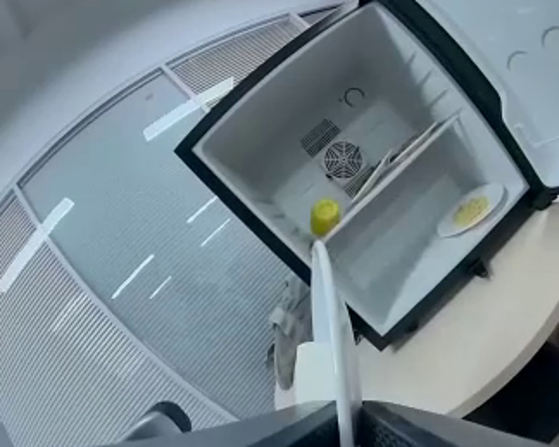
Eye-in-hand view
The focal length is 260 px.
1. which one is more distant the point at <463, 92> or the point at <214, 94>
the point at <214, 94>
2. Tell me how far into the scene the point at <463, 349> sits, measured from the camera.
25.9 cm
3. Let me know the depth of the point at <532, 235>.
29.8 cm
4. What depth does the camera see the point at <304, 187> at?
59.4 cm
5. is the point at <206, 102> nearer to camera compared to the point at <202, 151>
nope
